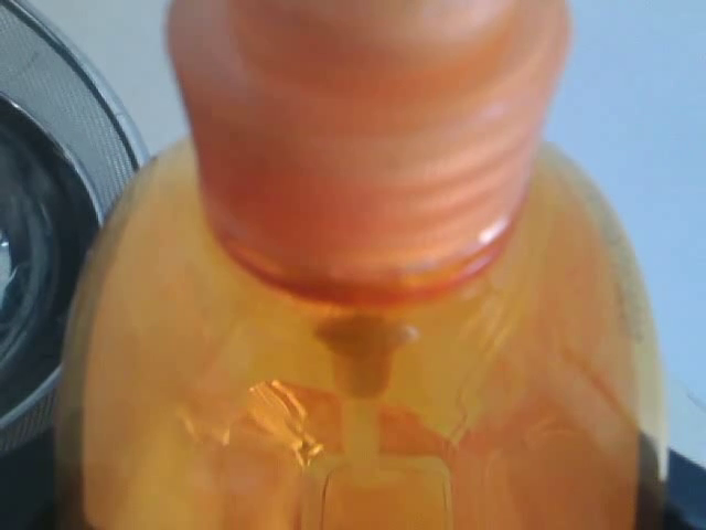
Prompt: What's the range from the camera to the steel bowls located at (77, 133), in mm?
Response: about 182 mm

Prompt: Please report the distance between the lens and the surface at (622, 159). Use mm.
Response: about 340 mm

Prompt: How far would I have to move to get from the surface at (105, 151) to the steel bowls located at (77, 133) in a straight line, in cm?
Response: about 1.1 cm

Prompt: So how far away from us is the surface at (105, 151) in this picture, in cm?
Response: about 18.3 cm

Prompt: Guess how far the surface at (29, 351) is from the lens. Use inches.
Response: about 6.0 in

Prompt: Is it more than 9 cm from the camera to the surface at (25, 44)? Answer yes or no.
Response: yes

